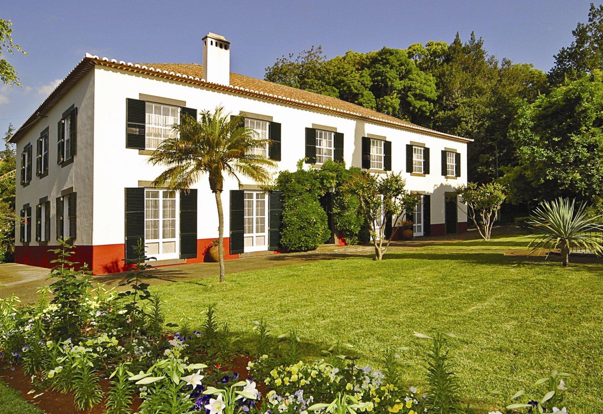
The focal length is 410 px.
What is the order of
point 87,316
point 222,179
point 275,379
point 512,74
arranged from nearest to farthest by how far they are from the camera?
1. point 275,379
2. point 87,316
3. point 222,179
4. point 512,74

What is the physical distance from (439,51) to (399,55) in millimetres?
7416

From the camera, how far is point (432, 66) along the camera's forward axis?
39.4 m

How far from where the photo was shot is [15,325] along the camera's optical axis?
512 centimetres

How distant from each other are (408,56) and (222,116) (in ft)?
95.1

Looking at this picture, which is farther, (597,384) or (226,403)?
(597,384)

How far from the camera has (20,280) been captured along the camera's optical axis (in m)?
13.7

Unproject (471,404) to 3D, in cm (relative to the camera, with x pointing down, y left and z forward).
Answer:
(168, -145, 339)

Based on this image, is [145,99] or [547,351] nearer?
[547,351]

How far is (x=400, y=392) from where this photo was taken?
2.93 m

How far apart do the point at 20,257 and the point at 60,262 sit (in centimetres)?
2165

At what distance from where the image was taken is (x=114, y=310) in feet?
17.8

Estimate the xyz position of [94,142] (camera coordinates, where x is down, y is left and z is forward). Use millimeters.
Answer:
(-2060, 6656, 13255)

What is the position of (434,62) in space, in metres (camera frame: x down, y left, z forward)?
(-14.08, -13.01, 39.55)

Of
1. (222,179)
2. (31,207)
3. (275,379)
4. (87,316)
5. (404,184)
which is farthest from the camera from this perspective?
(31,207)

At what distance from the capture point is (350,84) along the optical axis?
3368 cm

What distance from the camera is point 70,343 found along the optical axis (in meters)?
4.20

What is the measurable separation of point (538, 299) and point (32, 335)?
7738mm

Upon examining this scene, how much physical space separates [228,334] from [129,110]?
11.6 m

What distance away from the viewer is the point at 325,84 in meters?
34.8

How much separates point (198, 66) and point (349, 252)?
39.0 feet

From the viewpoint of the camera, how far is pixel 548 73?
112ft
